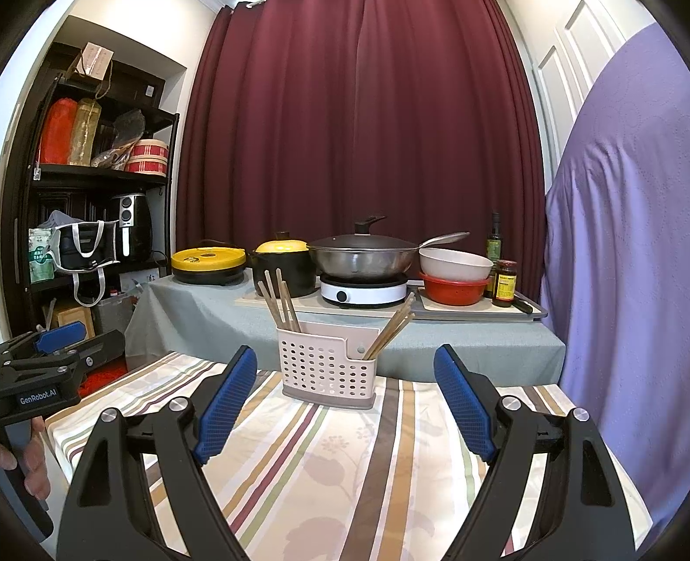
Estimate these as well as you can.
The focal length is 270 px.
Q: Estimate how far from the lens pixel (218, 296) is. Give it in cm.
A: 79.0cm from the camera.
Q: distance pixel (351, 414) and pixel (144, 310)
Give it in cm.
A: approx 83.8cm
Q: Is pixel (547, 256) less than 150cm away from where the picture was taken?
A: yes
